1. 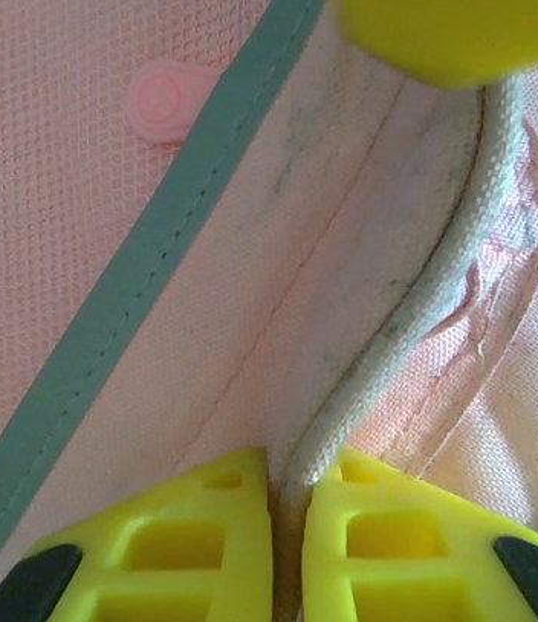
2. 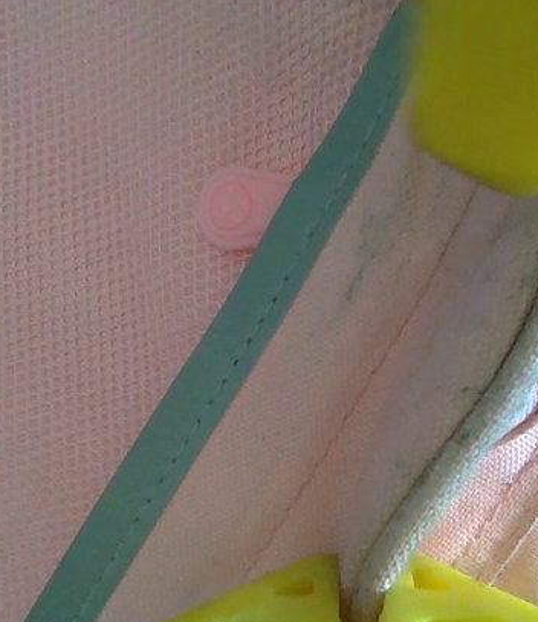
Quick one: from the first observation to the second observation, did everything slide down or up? down
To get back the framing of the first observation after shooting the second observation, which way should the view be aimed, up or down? down
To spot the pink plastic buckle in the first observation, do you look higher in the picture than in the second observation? yes
